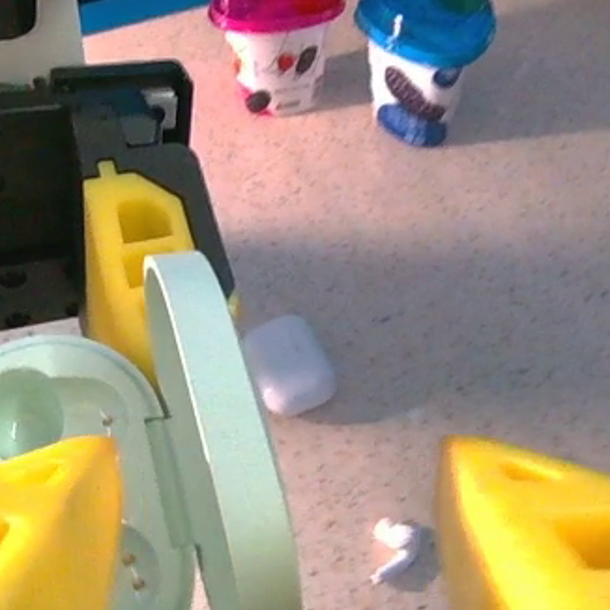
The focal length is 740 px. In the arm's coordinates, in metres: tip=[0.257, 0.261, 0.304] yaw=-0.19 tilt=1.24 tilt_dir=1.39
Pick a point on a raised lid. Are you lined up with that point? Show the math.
Raised lid: pixel (227, 438)
Where the gripper would land if lowered straight down: (277, 474)
Gap right in the image ≈ -0.005 m
Gap up in the image ≈ 0.002 m
Image right, in the arm's axes = (cos(yaw), sin(yaw)) = (cos(-0.19), sin(-0.19)) = (0.982, -0.189)
Image up, in the arm's axes = (-sin(yaw), cos(yaw)) = (0.189, 0.982)
Move = gap right × image right + gap up × image up = -0.005 × (0.982, -0.189) + 0.002 × (0.189, 0.982) = (-0.005, 0.003) m
Target = tip + move = (0.257, 0.261) + (-0.005, 0.003) = (0.252, 0.264) m
Length of the move = √((-0.005)² + 0.003²) = 0.006 m
Lined up (within 0.02 m)? 0.006 < 0.02, so yes
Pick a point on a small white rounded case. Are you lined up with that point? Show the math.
Small white rounded case: pixel (289, 363)
Where the gripper would land if lowered straight down: (277, 474)
Gap right in the image ≈ 0.004 m
Gap up in the image ≈ 0.187 m
Image right, in the arm's axes = (cos(yaw), sin(yaw)) = (cos(-0.19), sin(-0.19)) = (0.982, -0.189)
Image up, in the arm's axes = (-sin(yaw), cos(yaw)) = (0.189, 0.982)
Move = gap right × image right + gap up × image up = 0.004 × (0.982, -0.189) + 0.187 × (0.189, 0.982) = (0.039, 0.183) m
Target = tip + move = (0.257, 0.261) + (0.039, 0.183) = (0.296, 0.444) m
Length of the move = √(0.039² + 0.183²) = 0.187 m
Lined up (within 0.02 m)? 0.187 ≥ 0.02, so no
